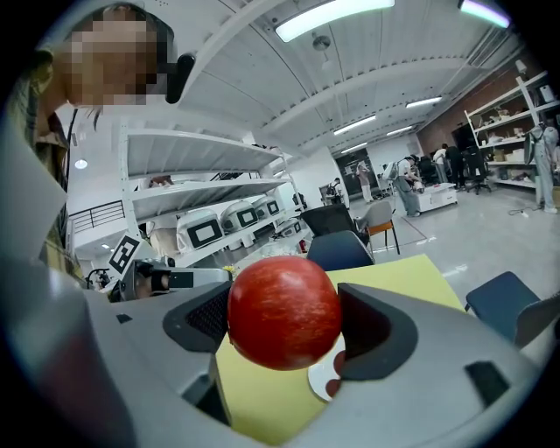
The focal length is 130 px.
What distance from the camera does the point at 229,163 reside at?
5.210 feet

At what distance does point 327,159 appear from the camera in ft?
16.345

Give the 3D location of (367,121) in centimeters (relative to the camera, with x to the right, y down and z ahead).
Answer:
(219.3, -257.3, 260.2)

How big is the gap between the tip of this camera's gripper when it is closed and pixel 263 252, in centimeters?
153.1

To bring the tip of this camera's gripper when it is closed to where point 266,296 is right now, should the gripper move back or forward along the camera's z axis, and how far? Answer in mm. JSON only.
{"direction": "back", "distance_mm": 45}

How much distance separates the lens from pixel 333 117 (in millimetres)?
2987

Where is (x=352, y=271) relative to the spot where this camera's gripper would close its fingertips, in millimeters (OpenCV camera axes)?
(288, 159, 379)

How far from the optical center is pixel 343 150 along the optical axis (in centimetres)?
496.6

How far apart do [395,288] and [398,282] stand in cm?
3.2

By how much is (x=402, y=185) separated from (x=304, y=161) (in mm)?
4093

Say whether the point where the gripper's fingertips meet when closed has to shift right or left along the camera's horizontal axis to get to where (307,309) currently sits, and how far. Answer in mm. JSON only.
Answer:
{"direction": "right", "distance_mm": 19}

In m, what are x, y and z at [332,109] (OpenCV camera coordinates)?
(1.226, -2.742, 2.601)

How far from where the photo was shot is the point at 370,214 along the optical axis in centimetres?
131.2

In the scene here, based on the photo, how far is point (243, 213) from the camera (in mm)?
1206

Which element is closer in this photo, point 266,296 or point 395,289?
point 266,296

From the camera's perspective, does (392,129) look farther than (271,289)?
Yes

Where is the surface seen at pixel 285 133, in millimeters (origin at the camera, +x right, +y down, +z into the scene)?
(58, -2390, 3258)

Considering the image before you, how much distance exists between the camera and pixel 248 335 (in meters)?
0.056

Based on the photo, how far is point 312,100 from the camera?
6.559 feet

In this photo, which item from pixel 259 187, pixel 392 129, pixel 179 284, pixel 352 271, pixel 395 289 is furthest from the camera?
pixel 392 129

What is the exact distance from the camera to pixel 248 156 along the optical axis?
1.601m

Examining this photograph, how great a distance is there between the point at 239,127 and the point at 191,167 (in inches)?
54.37

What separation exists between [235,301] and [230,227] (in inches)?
46.36

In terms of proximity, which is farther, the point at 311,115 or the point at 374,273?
the point at 311,115

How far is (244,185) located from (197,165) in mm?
687

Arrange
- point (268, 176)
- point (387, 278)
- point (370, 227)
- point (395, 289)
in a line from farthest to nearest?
1. point (268, 176)
2. point (370, 227)
3. point (387, 278)
4. point (395, 289)

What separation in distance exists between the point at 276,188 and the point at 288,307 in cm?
233.5
